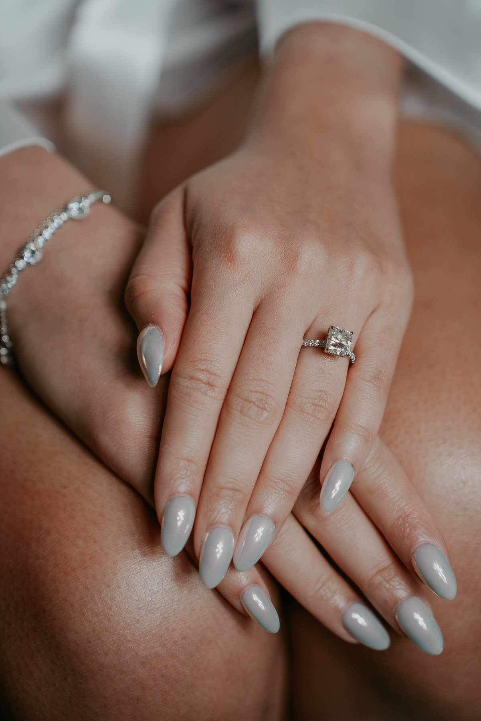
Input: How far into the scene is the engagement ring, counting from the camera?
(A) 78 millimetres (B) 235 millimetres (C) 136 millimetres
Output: B
